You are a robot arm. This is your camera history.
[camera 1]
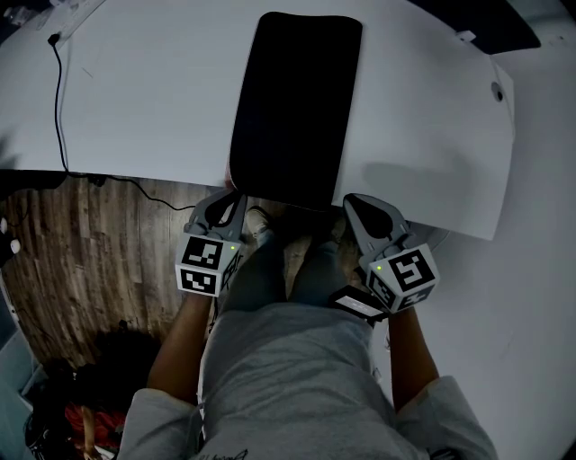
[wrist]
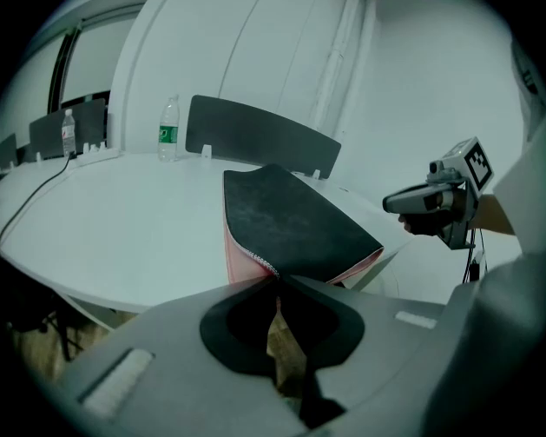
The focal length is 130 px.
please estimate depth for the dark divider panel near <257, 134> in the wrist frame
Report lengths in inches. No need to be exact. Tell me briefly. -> It's roughly 20 in from the lens.
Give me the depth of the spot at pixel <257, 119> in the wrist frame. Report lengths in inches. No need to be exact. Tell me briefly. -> Depth: 19 in.
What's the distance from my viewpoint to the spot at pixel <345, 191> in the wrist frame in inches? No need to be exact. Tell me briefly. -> It's 28 in away.
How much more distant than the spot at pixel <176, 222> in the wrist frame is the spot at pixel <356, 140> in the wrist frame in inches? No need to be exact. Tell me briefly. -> About 24 in.
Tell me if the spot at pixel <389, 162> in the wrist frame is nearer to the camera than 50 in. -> Yes
